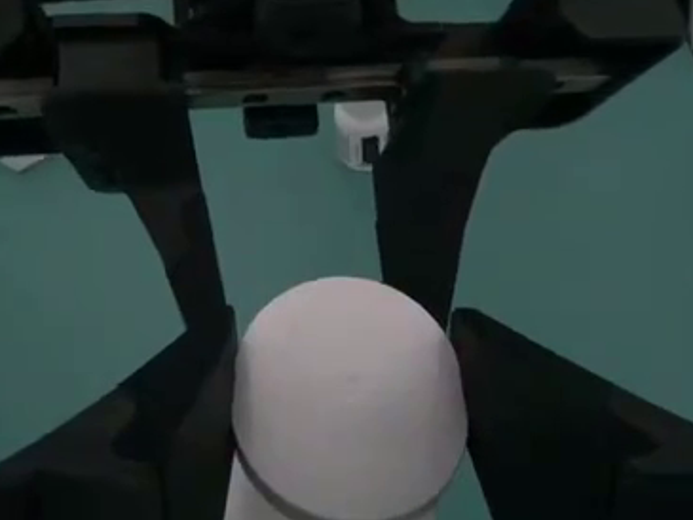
Is the spot at pixel 581,390 or the spot at pixel 374,31 the nearer one?
Answer: the spot at pixel 581,390
Give me the depth of the spot at pixel 27,424.
Answer: about 29.5 centimeters
I need to know if the spot at pixel 333,241 is closer than 50 centimeters to the camera. True or false?
Answer: true
Is the spot at pixel 431,236 further away from the camera than the spot at pixel 338,327? True or false?
Answer: true
Calculate the distance from the spot at pixel 374,31 to the spot at pixel 333,241.
Answer: about 21.0 centimeters
Compute the depth of the spot at pixel 202,255 in camera coordinates.
Answer: about 12.1 centimeters
Tell me how far it is between the spot at pixel 202,255 and the spot at pixel 338,327.
Answer: about 4.4 centimeters
